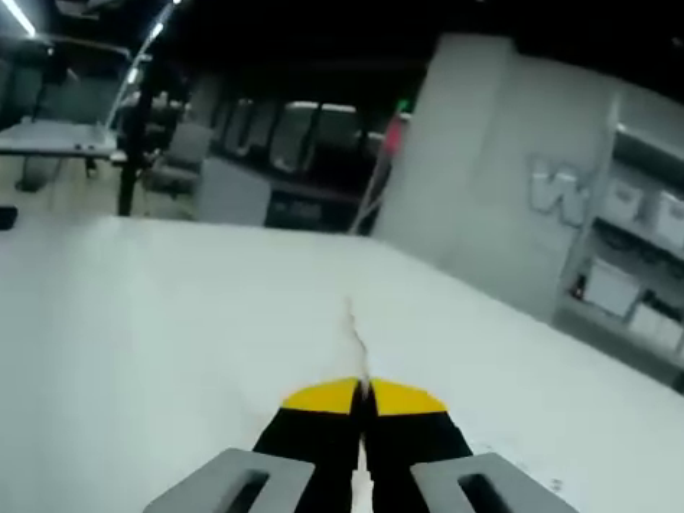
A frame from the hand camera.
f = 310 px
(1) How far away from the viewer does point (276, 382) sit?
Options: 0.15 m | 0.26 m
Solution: 0.26 m
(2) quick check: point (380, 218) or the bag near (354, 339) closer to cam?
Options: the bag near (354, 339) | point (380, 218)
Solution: the bag near (354, 339)
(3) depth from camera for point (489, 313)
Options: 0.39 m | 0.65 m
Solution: 0.65 m
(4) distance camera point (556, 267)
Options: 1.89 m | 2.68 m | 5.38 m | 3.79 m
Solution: 1.89 m
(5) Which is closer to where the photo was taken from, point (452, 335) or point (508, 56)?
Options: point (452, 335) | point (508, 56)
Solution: point (452, 335)
